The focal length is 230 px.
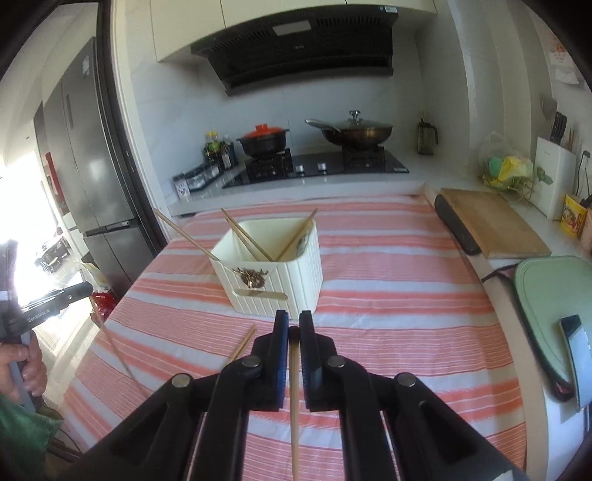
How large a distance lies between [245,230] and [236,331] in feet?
0.63

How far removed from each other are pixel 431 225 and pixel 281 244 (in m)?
0.41

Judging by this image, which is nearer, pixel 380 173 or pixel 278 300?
pixel 278 300

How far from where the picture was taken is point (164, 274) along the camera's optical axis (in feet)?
1.81

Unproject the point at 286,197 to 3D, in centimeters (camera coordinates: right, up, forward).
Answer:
(-2.1, 20.3, 77.4)

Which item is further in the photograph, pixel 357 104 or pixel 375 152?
pixel 357 104

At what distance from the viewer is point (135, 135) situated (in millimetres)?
650

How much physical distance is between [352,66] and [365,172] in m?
0.62

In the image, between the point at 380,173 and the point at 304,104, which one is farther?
the point at 304,104

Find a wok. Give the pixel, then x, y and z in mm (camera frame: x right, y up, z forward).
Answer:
[355, 133], at (240, 465, 755)

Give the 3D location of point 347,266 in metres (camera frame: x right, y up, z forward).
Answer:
(0.113, -0.021, 0.456)

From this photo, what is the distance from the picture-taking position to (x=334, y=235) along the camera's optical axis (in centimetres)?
56.0

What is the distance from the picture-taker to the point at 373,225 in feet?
1.88

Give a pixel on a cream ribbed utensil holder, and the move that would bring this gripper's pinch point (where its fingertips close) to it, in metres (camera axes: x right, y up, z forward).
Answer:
(273, 281), offset (-0.028, 0.000, 0.200)

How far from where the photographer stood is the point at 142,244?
98.8cm

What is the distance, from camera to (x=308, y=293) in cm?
34.8

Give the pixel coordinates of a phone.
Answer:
[575,348]

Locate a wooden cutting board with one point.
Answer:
[488, 225]

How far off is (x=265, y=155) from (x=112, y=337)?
3.009ft

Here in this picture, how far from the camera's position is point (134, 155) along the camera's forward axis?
2.239 ft

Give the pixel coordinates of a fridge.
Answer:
(85, 166)

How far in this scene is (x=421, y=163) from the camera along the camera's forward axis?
81.2 centimetres
